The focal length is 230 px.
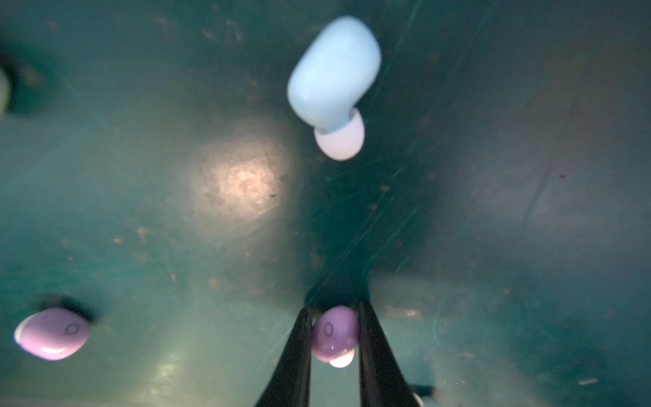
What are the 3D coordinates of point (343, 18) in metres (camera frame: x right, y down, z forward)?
(0.004, -0.035, 0.051)

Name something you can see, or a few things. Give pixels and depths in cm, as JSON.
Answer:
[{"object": "small purple earbud", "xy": [335, 335], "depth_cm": 8.4}, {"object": "pale blue earbud", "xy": [335, 78], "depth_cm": 4.8}]

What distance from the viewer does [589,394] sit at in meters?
0.116

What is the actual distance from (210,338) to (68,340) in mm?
56

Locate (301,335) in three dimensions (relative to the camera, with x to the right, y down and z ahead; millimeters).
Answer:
(-9, 49, 82)

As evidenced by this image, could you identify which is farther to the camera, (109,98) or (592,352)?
(592,352)

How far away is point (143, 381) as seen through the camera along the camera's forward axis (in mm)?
127

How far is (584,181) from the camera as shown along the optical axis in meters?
0.067

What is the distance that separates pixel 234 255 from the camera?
3.33 inches

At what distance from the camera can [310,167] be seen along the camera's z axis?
0.068 metres

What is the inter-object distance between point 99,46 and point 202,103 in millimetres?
27

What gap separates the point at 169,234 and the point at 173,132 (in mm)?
36

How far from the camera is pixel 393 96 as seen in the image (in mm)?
59

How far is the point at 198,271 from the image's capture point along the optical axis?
0.089 m

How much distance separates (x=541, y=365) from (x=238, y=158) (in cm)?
15.9

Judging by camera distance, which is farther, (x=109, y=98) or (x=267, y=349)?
(x=267, y=349)

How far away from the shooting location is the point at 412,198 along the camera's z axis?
0.072 meters

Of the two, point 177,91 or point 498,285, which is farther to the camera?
point 498,285
